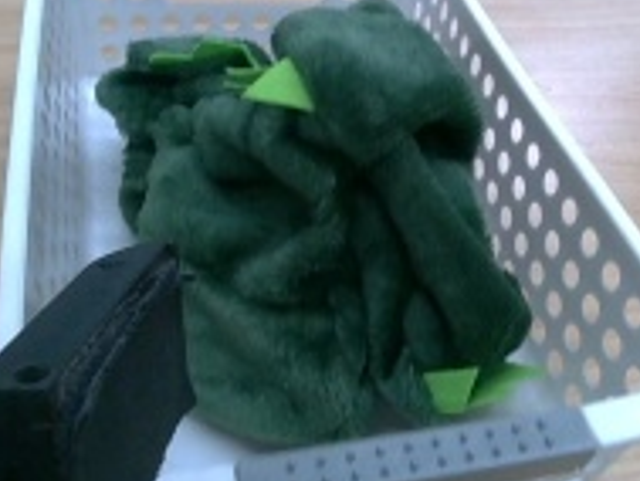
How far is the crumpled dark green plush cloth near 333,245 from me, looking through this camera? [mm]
Approx. 208 mm.
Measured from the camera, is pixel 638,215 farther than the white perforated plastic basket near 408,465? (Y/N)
Y.
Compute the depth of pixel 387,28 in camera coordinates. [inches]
Approx. 8.2 in.
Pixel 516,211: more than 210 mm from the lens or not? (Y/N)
Y.
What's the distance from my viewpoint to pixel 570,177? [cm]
Approx. 23.3 cm.
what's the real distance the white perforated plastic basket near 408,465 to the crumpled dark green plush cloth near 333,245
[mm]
Approx. 73 mm.
